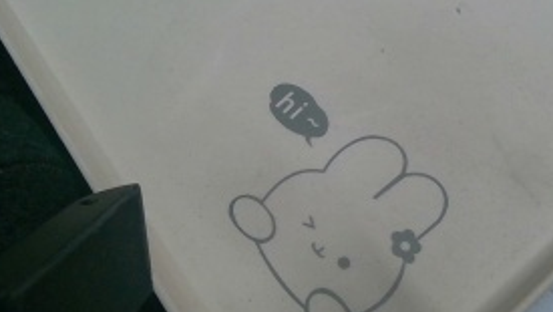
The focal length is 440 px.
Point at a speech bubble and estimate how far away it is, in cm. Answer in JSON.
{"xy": [298, 113], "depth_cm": 18.8}
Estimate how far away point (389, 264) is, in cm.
15.9
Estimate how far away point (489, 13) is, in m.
0.206
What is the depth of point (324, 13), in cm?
21.1
